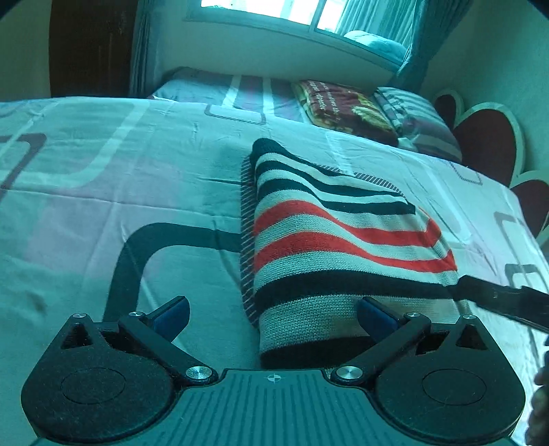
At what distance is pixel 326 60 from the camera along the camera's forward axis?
59.23 inches

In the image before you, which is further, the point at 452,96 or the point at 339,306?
the point at 452,96

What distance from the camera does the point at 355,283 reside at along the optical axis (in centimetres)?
16.2

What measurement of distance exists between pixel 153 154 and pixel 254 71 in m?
1.653

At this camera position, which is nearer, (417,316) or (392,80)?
(417,316)

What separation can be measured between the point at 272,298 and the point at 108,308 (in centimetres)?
12.7

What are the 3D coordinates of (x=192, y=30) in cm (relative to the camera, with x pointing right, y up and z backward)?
(-56.5, 141.0, -123.7)

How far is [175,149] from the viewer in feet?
0.983

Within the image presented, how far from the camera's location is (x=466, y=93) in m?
1.325

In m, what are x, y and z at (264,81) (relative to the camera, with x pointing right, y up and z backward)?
(-0.083, 1.081, -1.521)

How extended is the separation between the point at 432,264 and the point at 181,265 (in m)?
0.232

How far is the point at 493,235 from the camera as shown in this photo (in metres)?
0.397

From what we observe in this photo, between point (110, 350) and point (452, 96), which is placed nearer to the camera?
point (110, 350)

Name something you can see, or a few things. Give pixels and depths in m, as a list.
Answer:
- patterned bedsheet (103, 192): 0.226 m
- striped knit garment (329, 254): 0.173 m

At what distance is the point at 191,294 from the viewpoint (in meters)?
0.191

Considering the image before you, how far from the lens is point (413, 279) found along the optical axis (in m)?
0.174

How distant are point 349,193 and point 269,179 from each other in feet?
0.316

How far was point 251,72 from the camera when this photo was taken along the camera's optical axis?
1536mm
